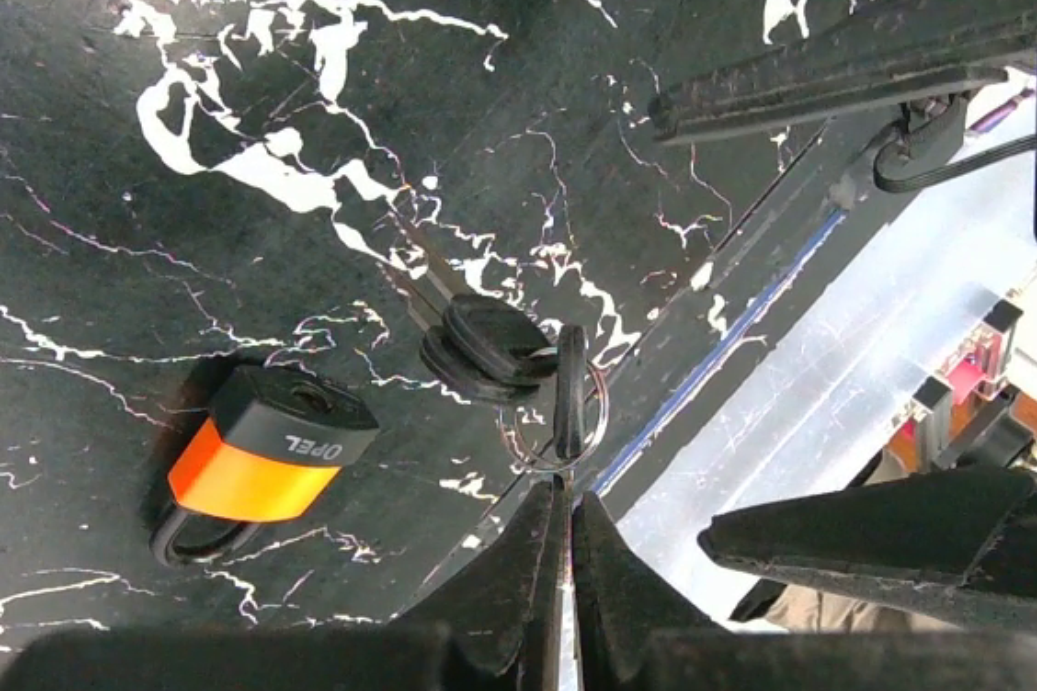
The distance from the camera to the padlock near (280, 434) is 19.2 cm.
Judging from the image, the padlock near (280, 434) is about 7.0 cm long.
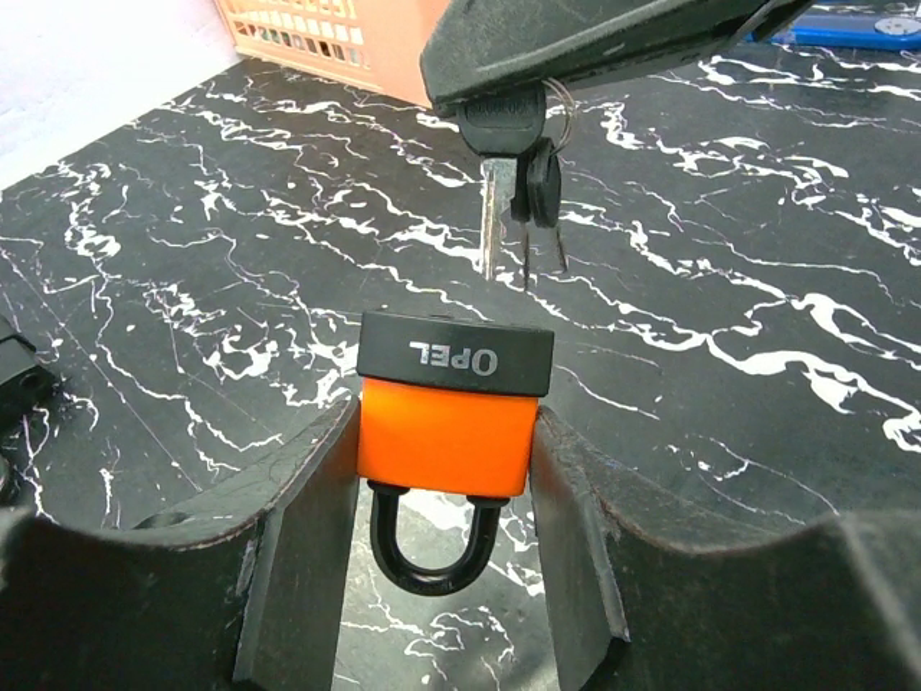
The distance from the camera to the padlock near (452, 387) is 12.7 cm.
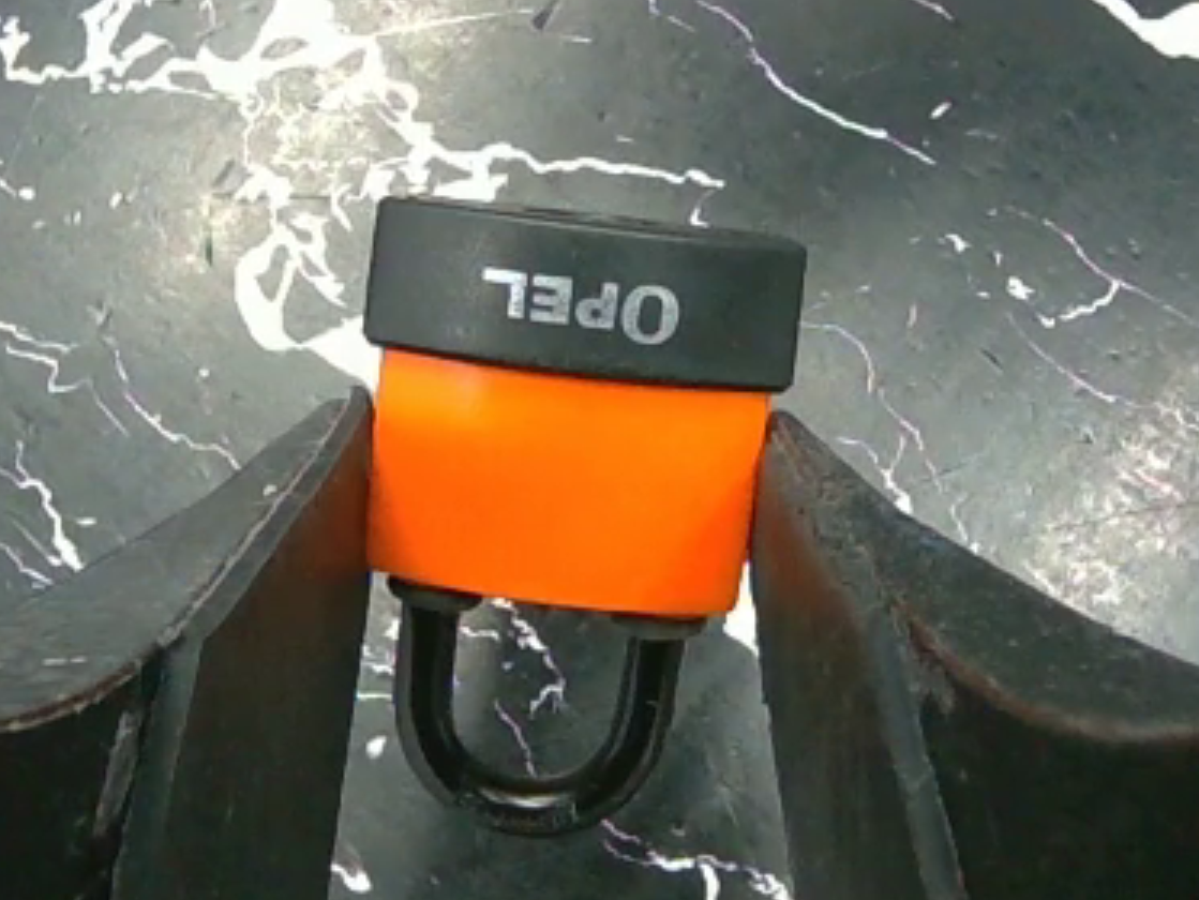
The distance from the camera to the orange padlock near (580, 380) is 12.8 cm.
